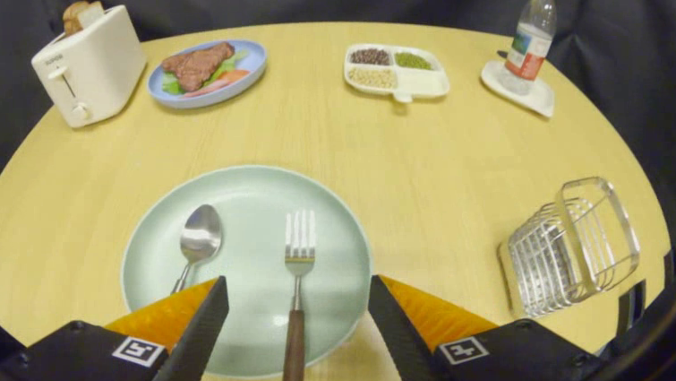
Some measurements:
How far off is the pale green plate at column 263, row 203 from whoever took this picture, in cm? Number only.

26

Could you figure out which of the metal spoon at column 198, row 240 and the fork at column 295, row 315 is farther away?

metal spoon

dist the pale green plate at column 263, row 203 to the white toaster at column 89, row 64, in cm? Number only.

33

